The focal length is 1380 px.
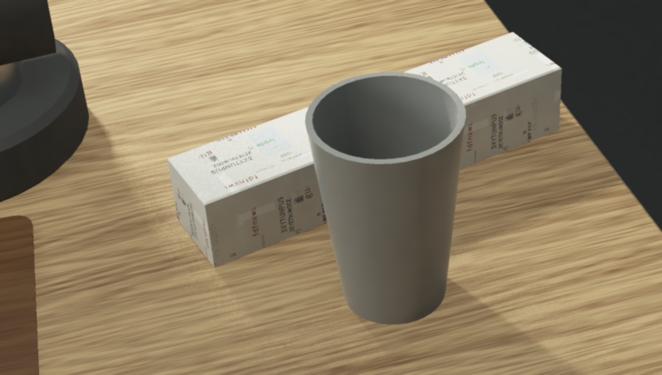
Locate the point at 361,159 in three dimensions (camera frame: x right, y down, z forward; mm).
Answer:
(12, -11, 539)

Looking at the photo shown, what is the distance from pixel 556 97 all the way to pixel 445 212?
0.149m

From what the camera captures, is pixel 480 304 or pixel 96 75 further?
pixel 96 75

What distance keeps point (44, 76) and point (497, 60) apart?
0.762 feet

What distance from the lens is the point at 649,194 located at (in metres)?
1.778

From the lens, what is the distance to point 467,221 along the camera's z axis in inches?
25.71

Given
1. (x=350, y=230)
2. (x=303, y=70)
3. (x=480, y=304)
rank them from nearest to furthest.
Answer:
(x=350, y=230) → (x=480, y=304) → (x=303, y=70)

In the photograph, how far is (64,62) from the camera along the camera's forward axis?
724mm

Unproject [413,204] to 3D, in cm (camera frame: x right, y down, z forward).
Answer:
(3.3, 0.7, 55.3)

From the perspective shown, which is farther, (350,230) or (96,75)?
(96,75)

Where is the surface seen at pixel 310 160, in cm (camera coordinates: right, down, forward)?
(-0.9, -1.2, 63.5)

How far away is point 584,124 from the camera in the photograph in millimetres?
1909

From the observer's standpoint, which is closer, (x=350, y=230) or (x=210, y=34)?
(x=350, y=230)

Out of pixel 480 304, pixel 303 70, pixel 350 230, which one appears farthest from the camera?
pixel 303 70

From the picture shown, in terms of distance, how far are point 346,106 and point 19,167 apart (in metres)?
0.188

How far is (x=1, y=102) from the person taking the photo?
695 millimetres

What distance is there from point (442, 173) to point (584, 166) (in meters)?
0.153

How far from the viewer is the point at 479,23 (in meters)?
0.793

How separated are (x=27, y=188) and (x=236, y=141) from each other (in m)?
0.117

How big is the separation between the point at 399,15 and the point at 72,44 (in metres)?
0.191

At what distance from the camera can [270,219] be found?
63.9 cm

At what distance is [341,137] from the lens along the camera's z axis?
1.940 feet

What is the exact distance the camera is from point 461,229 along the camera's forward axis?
649mm
